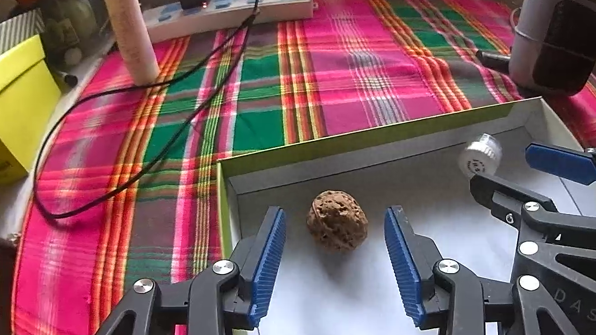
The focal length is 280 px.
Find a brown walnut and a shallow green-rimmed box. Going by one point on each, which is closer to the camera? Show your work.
Brown walnut: at (337, 226), depth ≈ 12.6 cm
Shallow green-rimmed box: at (362, 140), depth ≈ 15.7 cm
Depths: 12.6 < 15.7
Closer to the camera: brown walnut
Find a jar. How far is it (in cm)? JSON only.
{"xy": [480, 153], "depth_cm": 15.5}
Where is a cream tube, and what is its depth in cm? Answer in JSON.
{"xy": [127, 16], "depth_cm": 18.0}
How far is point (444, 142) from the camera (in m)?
0.18
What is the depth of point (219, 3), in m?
0.30
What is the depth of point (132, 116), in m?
0.20
